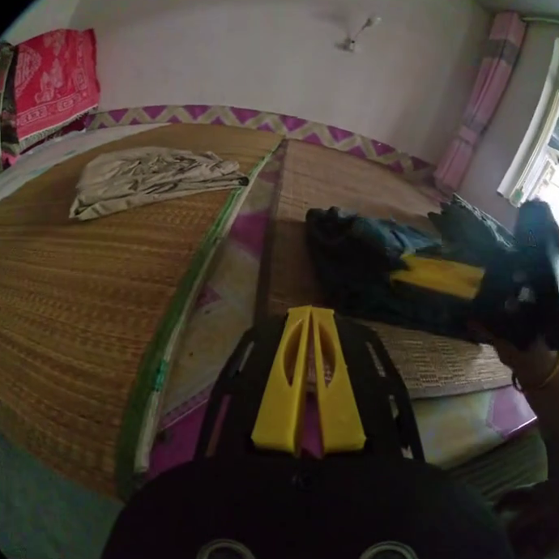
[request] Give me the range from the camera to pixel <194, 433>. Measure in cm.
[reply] 19.5cm
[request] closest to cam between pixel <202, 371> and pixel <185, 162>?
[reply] pixel <202, 371>
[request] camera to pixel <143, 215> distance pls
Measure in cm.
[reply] 43.7cm
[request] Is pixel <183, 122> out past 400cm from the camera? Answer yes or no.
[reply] no
